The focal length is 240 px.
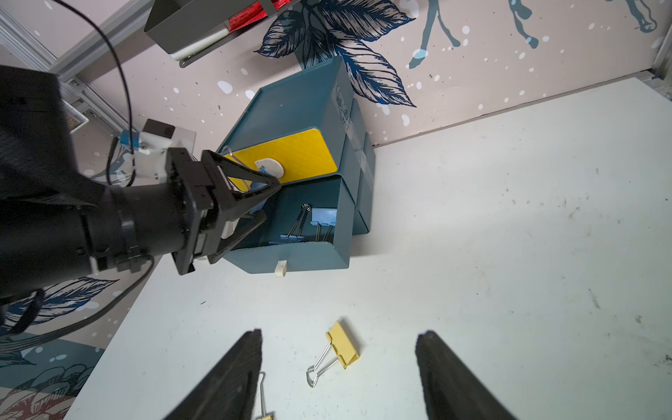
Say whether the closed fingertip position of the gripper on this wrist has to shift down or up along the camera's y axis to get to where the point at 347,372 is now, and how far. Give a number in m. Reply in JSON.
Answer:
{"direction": "down", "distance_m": 0.159}

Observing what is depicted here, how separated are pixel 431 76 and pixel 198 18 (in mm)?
448

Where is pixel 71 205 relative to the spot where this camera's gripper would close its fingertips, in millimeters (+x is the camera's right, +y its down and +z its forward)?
(-174, -52, 58)

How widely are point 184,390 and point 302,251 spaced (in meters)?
0.330

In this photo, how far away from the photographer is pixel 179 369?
0.428 m

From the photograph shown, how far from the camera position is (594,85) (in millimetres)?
466

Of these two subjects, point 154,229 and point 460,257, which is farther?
point 460,257

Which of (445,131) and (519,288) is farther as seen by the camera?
(445,131)

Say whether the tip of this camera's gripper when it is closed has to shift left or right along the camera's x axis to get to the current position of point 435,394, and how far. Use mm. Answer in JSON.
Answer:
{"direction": "right", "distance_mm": 32}

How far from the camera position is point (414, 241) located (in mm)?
399

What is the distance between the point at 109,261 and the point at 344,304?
0.297m

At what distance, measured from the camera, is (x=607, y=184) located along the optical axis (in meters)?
0.335

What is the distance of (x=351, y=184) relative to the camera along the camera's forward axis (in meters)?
0.374

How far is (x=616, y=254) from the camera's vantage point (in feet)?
0.934

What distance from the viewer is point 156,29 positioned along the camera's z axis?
34.4cm

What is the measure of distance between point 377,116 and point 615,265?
47.9cm

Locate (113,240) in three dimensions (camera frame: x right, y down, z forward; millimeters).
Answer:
(-156, 21, 164)

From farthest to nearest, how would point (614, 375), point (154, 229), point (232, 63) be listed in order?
point (232, 63) → point (614, 375) → point (154, 229)

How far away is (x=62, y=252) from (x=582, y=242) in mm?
515

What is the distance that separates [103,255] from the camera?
161 millimetres

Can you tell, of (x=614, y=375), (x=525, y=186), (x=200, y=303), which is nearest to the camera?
(x=614, y=375)

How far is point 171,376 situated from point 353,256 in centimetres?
38.7

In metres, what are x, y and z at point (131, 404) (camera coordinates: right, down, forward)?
(-0.370, 0.330, 0.422)

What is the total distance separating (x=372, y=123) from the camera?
607mm

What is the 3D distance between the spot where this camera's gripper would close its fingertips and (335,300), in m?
0.310

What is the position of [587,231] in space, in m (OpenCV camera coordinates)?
(0.331, 0.029, 0.312)

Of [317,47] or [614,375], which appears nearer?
[614,375]
